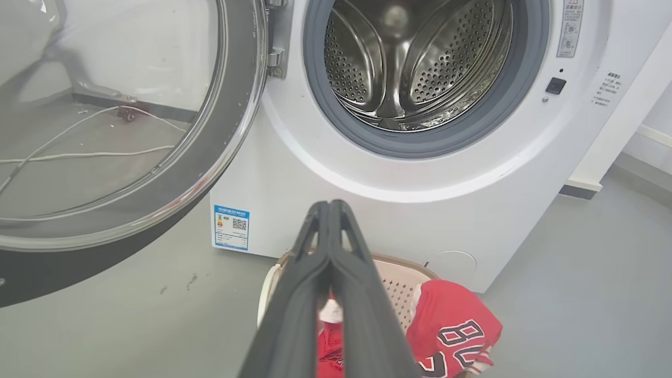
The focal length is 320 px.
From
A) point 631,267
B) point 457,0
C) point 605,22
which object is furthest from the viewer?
point 631,267

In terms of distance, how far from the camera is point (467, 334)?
420 mm

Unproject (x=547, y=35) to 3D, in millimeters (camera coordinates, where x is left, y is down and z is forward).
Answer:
(-289, -211, 426)

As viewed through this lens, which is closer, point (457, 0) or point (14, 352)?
point (14, 352)

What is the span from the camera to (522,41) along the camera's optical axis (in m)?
0.442

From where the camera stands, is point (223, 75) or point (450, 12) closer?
point (223, 75)

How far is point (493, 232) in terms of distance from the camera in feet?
1.989

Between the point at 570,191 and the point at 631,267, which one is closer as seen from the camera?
the point at 631,267

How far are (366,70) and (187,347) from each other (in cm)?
72.2

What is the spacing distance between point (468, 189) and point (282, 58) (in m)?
0.373

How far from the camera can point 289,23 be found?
0.446m

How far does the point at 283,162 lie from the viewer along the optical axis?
0.548 metres

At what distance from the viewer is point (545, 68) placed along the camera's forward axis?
0.452 m

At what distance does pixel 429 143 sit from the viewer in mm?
532

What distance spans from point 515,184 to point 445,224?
0.459ft

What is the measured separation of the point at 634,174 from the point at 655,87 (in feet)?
2.109

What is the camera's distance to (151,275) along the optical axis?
637mm

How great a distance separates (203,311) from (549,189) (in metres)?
0.651

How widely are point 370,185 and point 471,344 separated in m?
0.290

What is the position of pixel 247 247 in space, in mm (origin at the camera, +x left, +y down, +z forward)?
(183, 121, 672)

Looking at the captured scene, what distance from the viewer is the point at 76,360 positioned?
489 millimetres

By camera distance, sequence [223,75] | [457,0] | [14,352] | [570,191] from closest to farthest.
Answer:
[223,75]
[14,352]
[457,0]
[570,191]

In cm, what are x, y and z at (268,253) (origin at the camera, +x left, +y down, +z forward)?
(14.2, 13.6, 67.9)
